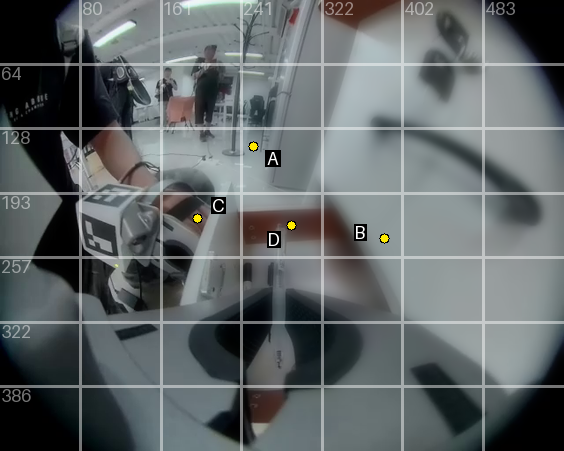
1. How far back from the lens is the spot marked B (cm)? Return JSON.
{"estimate_cm": 8.5}
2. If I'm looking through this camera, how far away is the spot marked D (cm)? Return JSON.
{"estimate_cm": 25.1}
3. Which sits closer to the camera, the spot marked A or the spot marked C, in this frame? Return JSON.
{"estimate": "spot marked C"}
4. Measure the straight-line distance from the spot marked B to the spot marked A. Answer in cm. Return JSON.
{"estimate_cm": 232.3}
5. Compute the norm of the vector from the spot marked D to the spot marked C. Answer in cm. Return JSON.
{"estimate_cm": 16.0}
